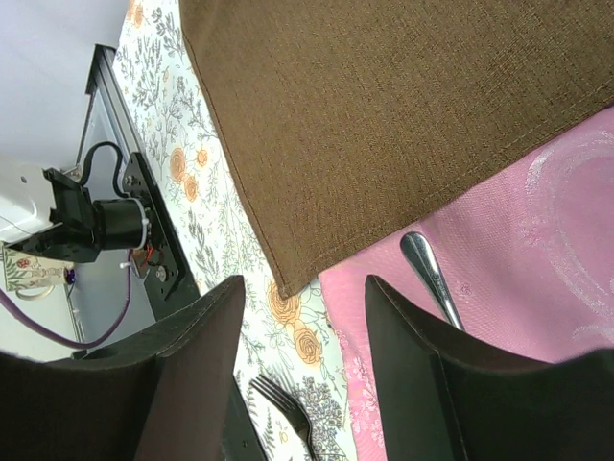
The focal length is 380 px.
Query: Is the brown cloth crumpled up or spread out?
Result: Spread out flat.
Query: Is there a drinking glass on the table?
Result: No, none is visible.
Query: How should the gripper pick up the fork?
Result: Pinch it across its handle.
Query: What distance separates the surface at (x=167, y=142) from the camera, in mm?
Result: 436 millimetres.
